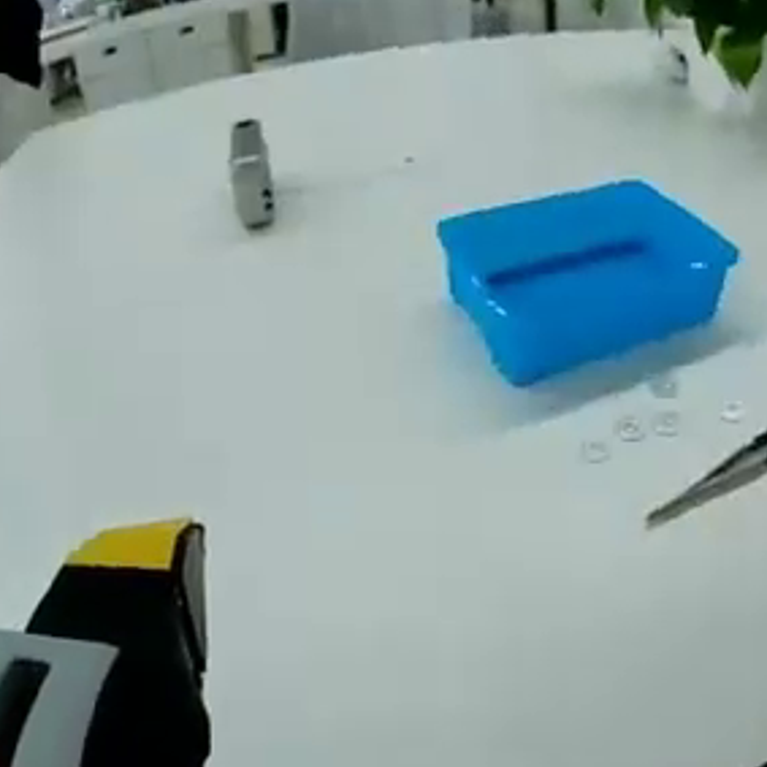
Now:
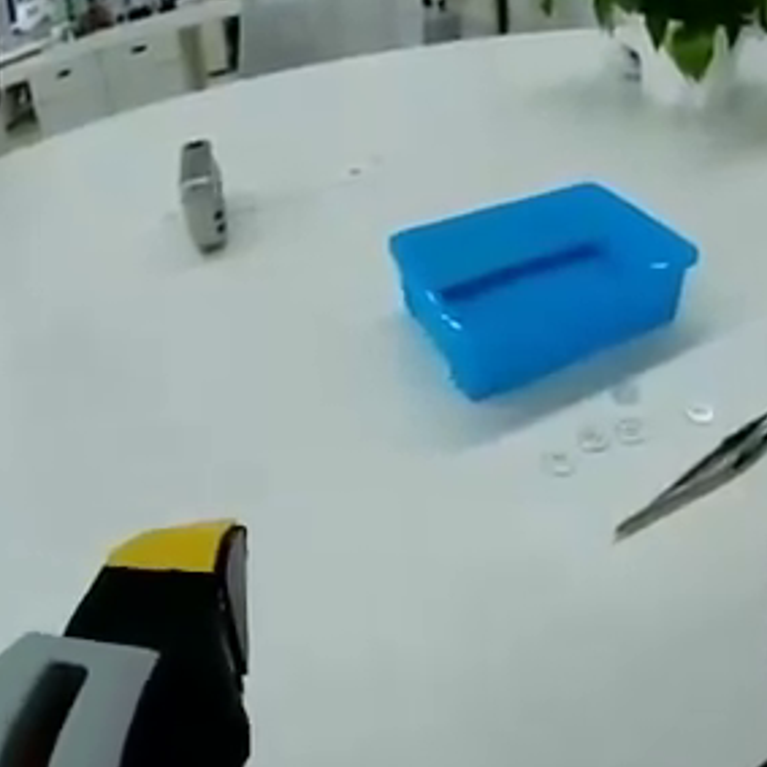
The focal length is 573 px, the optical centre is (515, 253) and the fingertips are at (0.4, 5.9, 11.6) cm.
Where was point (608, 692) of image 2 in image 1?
[634, 676]
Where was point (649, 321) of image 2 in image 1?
[689, 317]
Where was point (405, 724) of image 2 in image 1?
[430, 699]
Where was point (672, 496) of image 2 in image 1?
[703, 489]
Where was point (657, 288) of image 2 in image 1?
[697, 286]
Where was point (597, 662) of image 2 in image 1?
[624, 646]
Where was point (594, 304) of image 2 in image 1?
[636, 299]
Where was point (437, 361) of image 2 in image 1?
[481, 347]
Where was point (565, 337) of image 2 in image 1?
[606, 329]
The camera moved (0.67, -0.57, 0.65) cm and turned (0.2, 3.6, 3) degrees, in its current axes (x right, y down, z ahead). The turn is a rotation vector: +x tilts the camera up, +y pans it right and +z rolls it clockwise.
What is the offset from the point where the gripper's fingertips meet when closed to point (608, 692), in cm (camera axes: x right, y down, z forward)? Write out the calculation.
In image 1: (634, 676)
Lens distortion: too large to triangulate
Estimated depth ≈ 17.9 cm
Right of the camera ≈ 3.7 cm
Down from the camera ≈ 17.7 cm
From the fingertips = (right, down, depth) − fingertips = (3.7, 17.7, 17.9) − (0.4, 5.9, 11.6) = (3.3, 11.8, 6.3) cm
Between the fingers? no
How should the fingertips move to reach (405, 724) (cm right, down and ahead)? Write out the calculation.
In image 1: (430, 699)
Lens distortion: too large to triangulate
Estimated depth ≈ 16.7 cm
Right of the camera ≈ -4.4 cm
Down from the camera ≈ 18.7 cm
From the fingertips = (right, down, depth) − fingertips = (-4.4, 18.7, 16.7) − (0.4, 5.9, 11.6) = (-4.8, 12.8, 5.1) cm
Between the fingers? no
